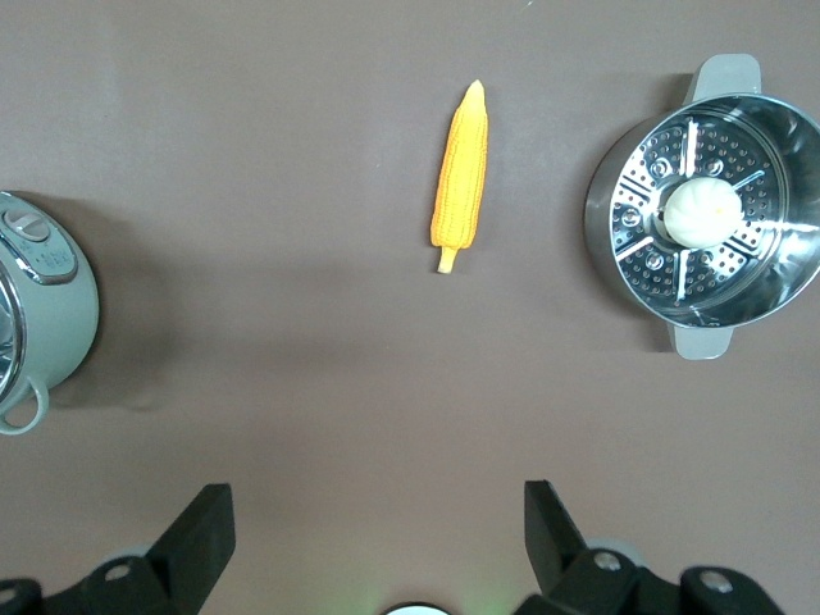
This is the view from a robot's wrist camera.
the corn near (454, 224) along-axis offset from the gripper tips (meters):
0.391
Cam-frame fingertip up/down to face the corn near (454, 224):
up
